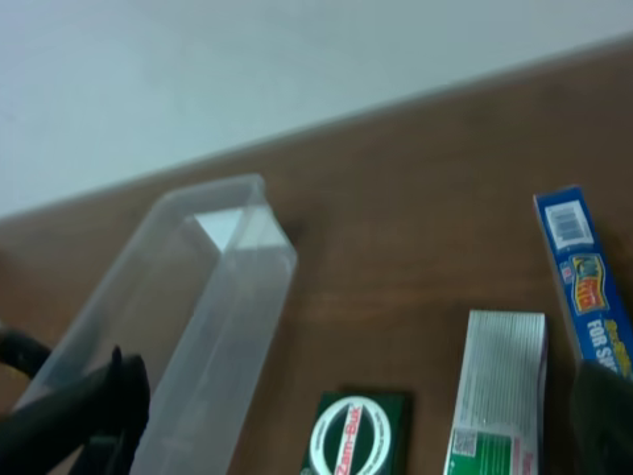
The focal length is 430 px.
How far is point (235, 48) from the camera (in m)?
0.58
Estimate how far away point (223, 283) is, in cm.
36.5
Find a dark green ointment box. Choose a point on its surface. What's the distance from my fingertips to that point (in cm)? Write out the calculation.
Where the fingertips would meet: at (357, 392), depth ≈ 9.5 cm
Dark green ointment box: at (360, 428), depth ≈ 27.4 cm
Forward = object depth − fingertip depth = 27.4 − 9.5 = 17.9 cm
Right of the fingertips ≈ 0.2 cm
Down from the fingertips ≈ 8.9 cm
Distance = √(forward² + right² + down²) = √(17.9² + 0.2² + 8.9²) = 20.0 cm
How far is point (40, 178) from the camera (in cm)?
78.4
